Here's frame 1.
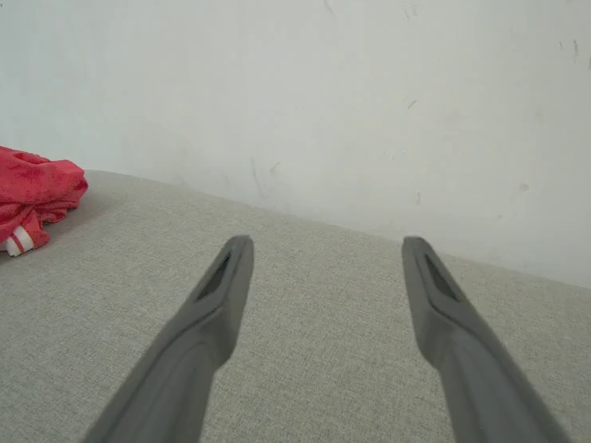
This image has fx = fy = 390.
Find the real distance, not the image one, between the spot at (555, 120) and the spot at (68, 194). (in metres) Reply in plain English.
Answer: Roughly 0.534 meters.
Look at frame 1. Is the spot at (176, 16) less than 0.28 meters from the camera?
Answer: No
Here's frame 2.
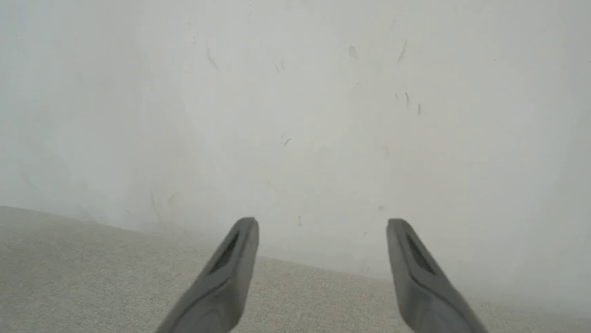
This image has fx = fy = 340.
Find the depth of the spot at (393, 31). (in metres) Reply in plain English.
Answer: Roughly 0.423 meters.
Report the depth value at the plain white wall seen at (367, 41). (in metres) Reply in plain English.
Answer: Looks like 0.435 meters.
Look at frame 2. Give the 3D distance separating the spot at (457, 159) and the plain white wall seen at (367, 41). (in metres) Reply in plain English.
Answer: 0.197 meters
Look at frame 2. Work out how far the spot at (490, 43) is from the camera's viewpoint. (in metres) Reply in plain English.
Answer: 0.396 meters, roughly.
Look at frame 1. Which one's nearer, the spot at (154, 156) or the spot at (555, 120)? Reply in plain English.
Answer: The spot at (555, 120), by the look of it.
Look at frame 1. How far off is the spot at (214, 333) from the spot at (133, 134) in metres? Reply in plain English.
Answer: 0.719 meters
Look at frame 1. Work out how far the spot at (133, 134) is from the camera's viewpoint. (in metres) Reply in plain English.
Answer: 0.725 meters from the camera.
